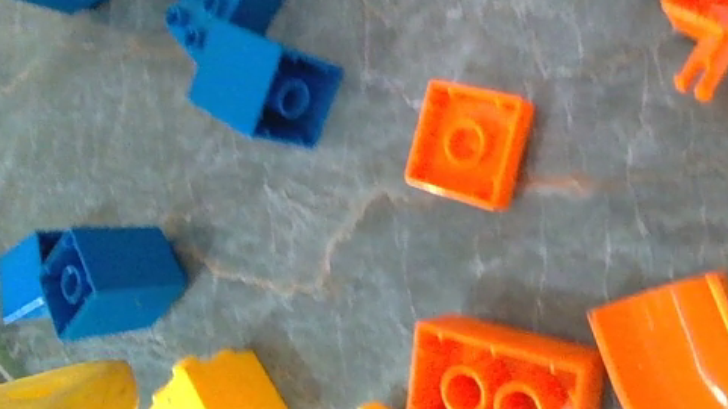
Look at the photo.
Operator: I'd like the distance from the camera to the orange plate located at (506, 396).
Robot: 15.1 centimeters.
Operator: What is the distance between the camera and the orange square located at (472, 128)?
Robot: 17.5 centimeters.
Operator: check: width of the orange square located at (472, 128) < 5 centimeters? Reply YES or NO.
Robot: YES.
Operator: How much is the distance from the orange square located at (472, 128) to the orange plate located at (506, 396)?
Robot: 7.4 centimeters.
